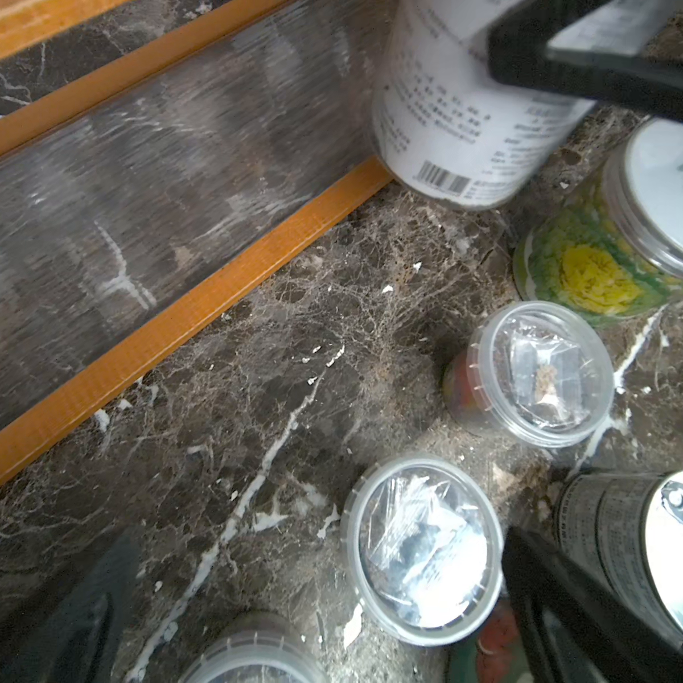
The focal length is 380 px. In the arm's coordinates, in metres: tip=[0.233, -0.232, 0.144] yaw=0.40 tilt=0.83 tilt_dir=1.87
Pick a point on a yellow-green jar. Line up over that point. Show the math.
Yellow-green jar: at (673, 219)
Spot straight below the gripper: (295, 512)
Gap right in the picture ≈ 0.172 m
Gap up in the picture ≈ 0.124 m
Picture right, in the arm's axes = (cos(yaw), sin(yaw)) = (cos(0.40), sin(0.40)) = (0.921, 0.389)
Picture up, in the arm's axes = (-sin(yaw), cos(yaw)) = (-0.389, 0.921)
Move = gap right * picture right + gap up * picture up = 0.172 * (0.921, 0.389) + 0.124 * (-0.389, 0.921) = (0.110, 0.181) m
Goal = tip + move = (0.233, -0.232) + (0.110, 0.181) = (0.343, -0.051) m
Distance to move = sqrt(0.110^2 + 0.181^2) = 0.212 m
Lined up before the move (within 0.02 m)? 0.212 >= 0.02, so no
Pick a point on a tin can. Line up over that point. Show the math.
Tin can: at (681, 539)
Spot straight below the gripper: (295, 512)
Gap right in the picture ≈ 0.175 m
Gap up in the picture ≈ -0.009 m
Picture right, in the arm's axes = (cos(yaw), sin(yaw)) = (cos(0.40), sin(0.40)) = (0.921, 0.389)
Picture up, in the arm's axes = (-sin(yaw), cos(yaw)) = (-0.389, 0.921)
Move = gap right * picture right + gap up * picture up = 0.175 * (0.921, 0.389) + (-0.009) * (-0.389, 0.921) = (0.165, 0.060) m
Goal = tip + move = (0.233, -0.232) + (0.165, 0.060) = (0.398, -0.172) m
Distance to move = sqrt(0.165^2 + 0.060^2) = 0.176 m
Lined up before the move (within 0.02 m)? 0.176 >= 0.02, so no
